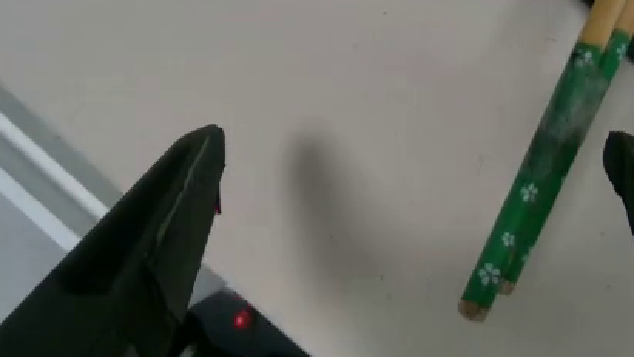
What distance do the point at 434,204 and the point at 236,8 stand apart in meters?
0.098

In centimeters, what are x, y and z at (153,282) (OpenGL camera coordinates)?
(-2.7, -1.7, -8.8)

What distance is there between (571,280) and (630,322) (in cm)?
2.1

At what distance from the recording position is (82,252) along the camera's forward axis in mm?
85

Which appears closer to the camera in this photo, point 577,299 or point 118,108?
point 577,299

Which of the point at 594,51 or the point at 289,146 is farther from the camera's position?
the point at 289,146

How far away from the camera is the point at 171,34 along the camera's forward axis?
0.627ft

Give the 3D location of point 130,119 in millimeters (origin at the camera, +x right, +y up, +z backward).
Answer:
(-66, 22, -190)

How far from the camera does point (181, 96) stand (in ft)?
0.628

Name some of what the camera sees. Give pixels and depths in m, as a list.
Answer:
- chopsticks (585,81): 0.126 m

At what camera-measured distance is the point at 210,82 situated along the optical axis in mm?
189

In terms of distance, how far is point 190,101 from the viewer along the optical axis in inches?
7.51

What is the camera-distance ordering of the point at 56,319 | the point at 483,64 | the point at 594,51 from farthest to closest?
the point at 483,64 → the point at 594,51 → the point at 56,319

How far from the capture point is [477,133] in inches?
6.53

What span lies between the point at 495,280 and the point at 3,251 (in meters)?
1.195

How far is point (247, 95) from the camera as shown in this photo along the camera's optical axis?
18.7cm

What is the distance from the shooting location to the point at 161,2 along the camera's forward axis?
190 millimetres

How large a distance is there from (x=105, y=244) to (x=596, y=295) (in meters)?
0.138
